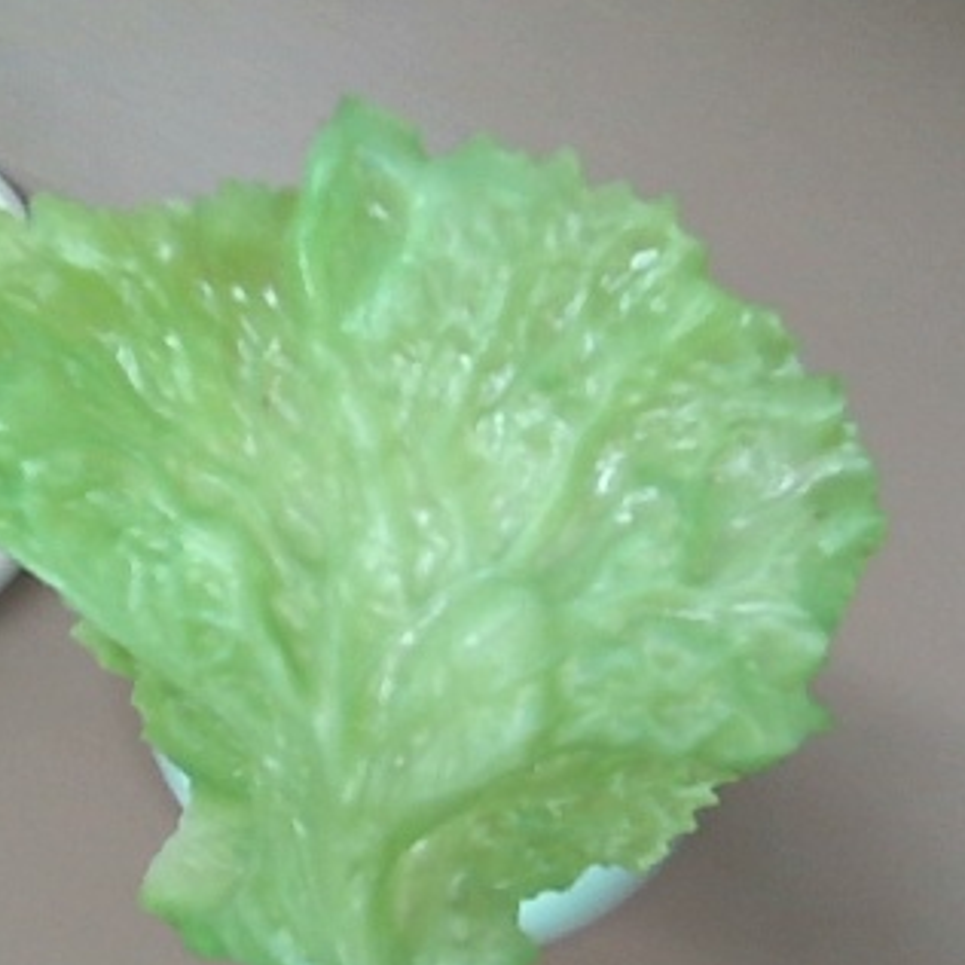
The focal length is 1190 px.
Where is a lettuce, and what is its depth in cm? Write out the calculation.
Pixel: (459, 526)
Opposite edges: (107, 212), (667, 842)
Apparent size = √((667 − 107)² + (842 − 212)²) = 843 px
Physical size ≈ 10.2 cm
Distance from the camera = focal length × physical size / apparent size = 1190 × 10.2 / 843 = 14.4 cm
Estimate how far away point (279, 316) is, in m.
0.133
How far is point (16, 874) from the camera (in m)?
0.463
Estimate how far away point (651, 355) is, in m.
0.136
